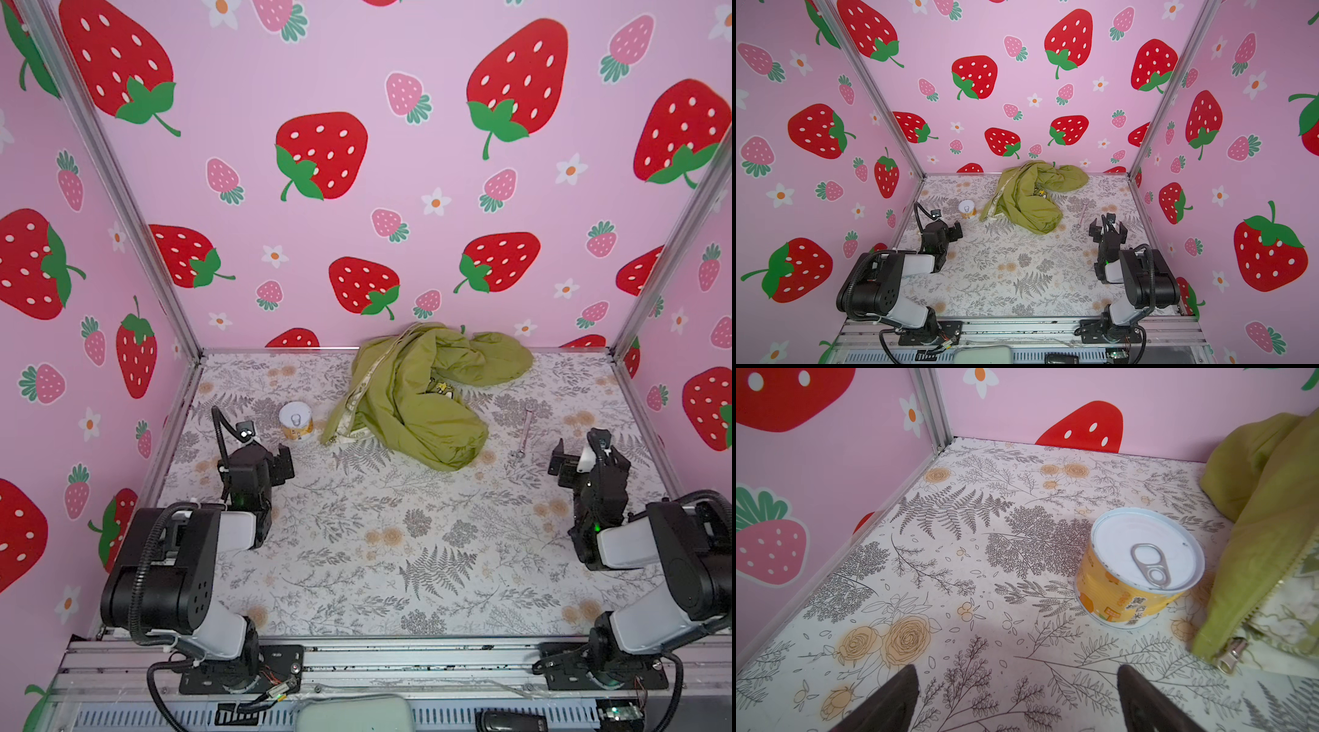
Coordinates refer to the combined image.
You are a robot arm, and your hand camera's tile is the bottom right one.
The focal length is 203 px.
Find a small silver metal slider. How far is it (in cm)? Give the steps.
Location: (1232, 656)
Edges: (1222, 671), (1239, 637)
Size in pixels = √((1239 - 1222)² + (671 - 637)²) = 38 px
True size ≈ 2.9 cm
Depth = focal length · true size / size in pixels = 203 · 2.9 / 38 = 15.5 cm
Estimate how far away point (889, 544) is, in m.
0.236
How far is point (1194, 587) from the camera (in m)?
0.195
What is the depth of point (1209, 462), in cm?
28.6
